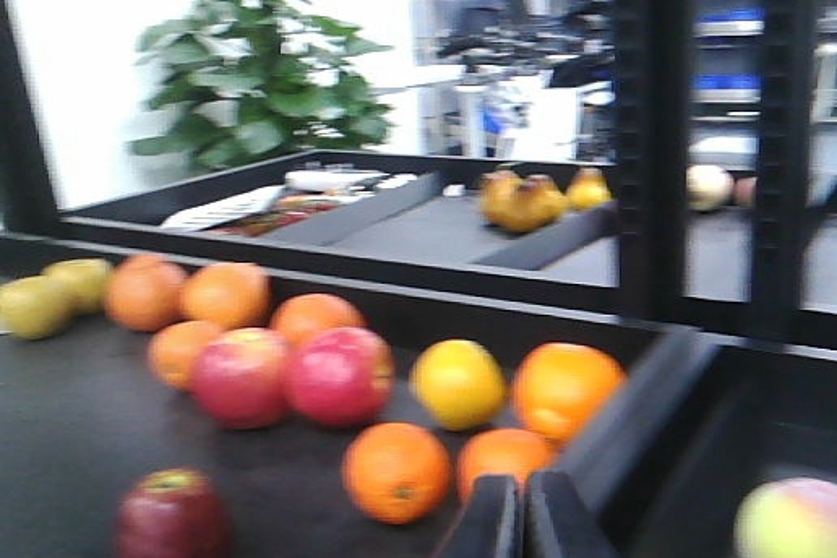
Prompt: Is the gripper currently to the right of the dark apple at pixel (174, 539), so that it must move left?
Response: Yes.

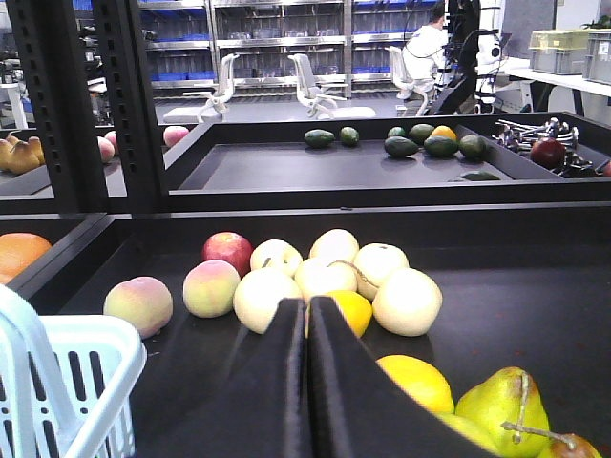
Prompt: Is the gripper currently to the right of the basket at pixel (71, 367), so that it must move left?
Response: Yes.

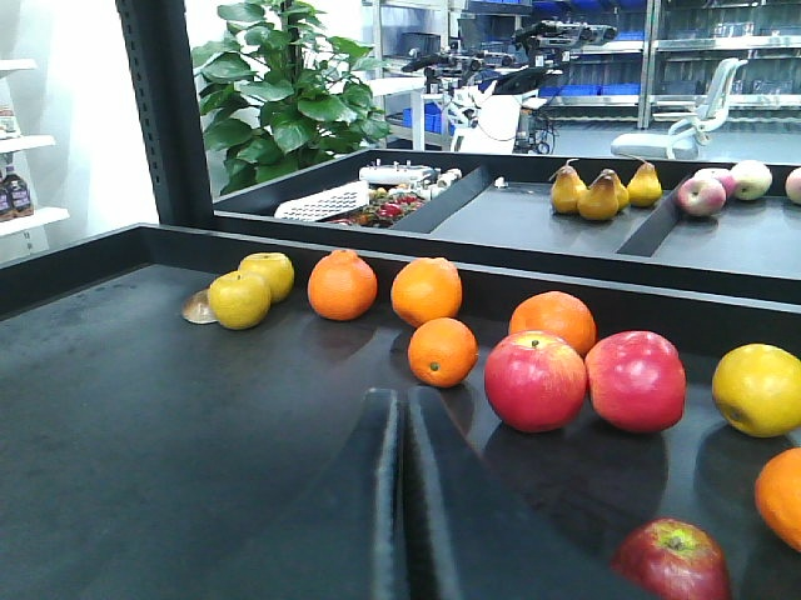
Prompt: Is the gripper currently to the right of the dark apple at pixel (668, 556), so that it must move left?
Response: No.

